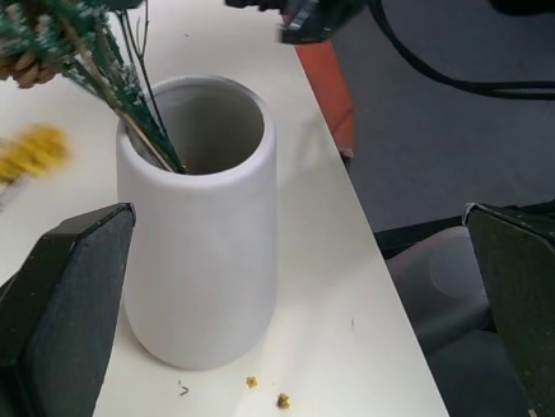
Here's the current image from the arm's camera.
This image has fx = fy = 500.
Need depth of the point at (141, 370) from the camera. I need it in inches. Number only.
10.6
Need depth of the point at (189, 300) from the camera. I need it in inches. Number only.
8.8
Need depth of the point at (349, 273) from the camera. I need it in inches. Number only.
12.4
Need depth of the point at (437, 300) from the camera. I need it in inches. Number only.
19.3
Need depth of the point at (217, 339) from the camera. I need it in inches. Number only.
9.9
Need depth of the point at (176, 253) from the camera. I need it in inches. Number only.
8.0
